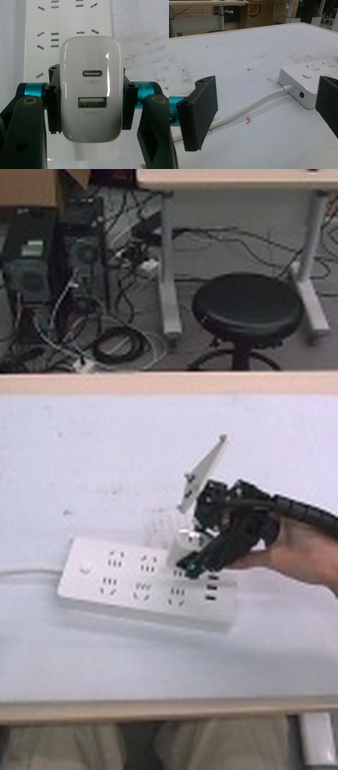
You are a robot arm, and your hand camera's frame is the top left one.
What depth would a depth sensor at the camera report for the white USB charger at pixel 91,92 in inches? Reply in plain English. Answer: Its depth is about 3.4 inches.
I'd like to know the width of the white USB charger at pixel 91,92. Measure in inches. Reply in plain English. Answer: I'd put it at 1.4 inches.
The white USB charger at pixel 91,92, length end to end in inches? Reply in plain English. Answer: Around 2.4 inches long.
